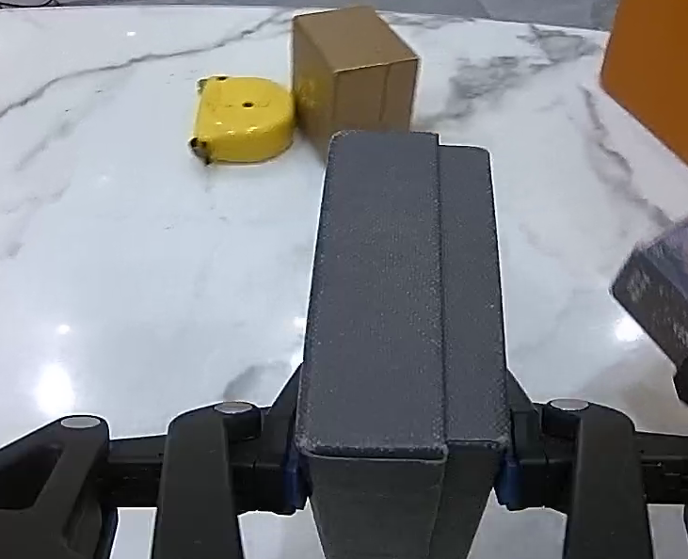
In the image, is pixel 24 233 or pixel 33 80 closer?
pixel 24 233

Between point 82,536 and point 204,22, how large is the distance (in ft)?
1.407

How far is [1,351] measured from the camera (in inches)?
10.56

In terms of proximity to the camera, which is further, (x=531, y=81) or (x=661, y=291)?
(x=531, y=81)

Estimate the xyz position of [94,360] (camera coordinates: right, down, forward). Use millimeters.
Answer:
(-100, 34, 269)

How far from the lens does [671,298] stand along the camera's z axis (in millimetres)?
185

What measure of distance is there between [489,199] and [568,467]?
0.052m

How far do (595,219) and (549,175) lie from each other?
3.7 cm

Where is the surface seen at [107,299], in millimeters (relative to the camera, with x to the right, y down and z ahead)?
(-101, 10, 289)

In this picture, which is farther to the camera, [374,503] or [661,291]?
[661,291]

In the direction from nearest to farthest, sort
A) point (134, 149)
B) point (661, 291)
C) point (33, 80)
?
point (661, 291) < point (134, 149) < point (33, 80)

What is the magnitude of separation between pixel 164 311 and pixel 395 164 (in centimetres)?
18.1

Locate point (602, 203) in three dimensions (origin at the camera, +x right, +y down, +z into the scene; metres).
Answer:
(0.131, -0.037, 0.340)

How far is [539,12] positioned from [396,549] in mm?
1426

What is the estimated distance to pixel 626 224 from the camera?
13.00 inches

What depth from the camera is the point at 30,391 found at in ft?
0.843

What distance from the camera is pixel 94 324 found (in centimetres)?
28.0

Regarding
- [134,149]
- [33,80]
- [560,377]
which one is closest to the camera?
[560,377]

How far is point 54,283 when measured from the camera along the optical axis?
0.963 feet

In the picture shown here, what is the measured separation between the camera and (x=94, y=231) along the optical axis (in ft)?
1.037

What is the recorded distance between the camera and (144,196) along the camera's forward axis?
13.09 inches

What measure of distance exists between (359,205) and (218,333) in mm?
168

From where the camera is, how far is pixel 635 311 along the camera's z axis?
19.7 cm
